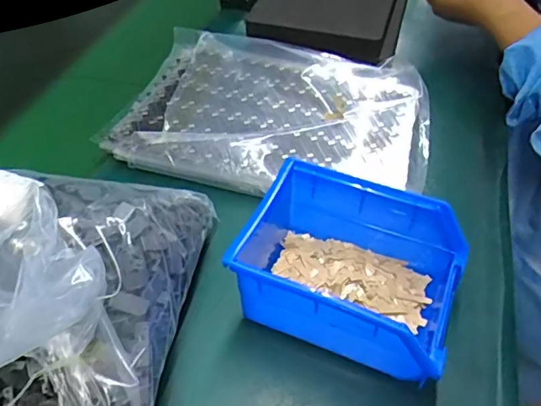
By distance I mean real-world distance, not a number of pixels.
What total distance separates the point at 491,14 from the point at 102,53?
473 mm

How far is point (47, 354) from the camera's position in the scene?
0.257 meters

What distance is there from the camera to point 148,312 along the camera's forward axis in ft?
0.957

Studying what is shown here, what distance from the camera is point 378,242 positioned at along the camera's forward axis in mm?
386

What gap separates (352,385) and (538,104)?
1.050ft

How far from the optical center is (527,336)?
2.194ft

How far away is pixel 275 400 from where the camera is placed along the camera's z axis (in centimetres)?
32.3

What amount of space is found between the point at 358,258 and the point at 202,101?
236mm

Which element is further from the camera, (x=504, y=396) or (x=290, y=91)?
(x=290, y=91)

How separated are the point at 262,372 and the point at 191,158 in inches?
7.84

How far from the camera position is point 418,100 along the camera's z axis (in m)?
0.517

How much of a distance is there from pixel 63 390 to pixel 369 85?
40.4 centimetres

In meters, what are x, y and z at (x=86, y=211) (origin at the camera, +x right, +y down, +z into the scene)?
(-0.113, 0.005, 0.315)

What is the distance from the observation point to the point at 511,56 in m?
0.482

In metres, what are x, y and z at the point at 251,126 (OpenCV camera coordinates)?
(-0.018, -0.073, 0.490)

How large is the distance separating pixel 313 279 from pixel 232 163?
0.131 meters

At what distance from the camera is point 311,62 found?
1.829 feet

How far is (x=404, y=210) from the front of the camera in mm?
358

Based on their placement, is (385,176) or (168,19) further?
(168,19)

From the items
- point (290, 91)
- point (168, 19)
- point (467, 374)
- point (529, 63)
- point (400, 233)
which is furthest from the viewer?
point (168, 19)

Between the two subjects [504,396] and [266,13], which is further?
[266,13]

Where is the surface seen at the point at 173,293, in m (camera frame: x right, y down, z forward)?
(-0.061, 0.057, 0.323)

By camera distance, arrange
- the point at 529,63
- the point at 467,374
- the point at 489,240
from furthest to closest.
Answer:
the point at 529,63
the point at 489,240
the point at 467,374
